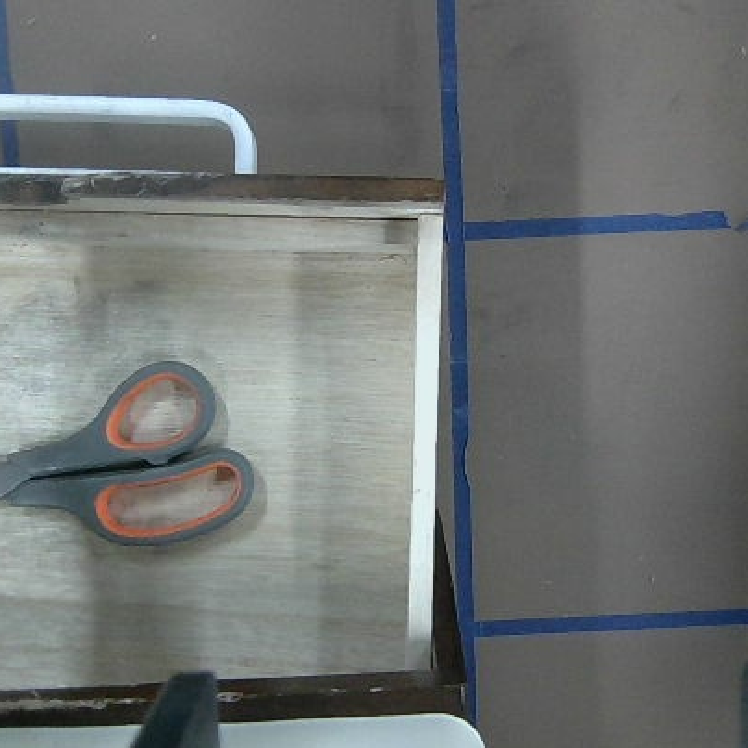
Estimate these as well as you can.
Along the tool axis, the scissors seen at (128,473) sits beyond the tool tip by 8.2 in.
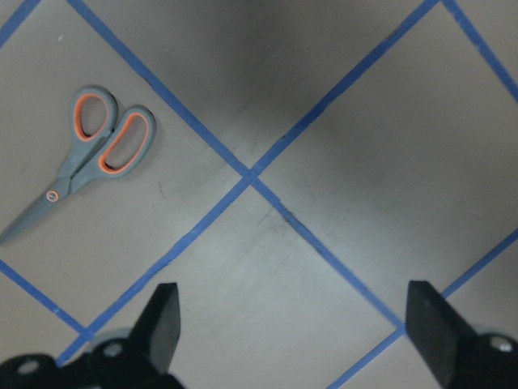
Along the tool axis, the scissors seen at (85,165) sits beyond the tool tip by 7.9 in.
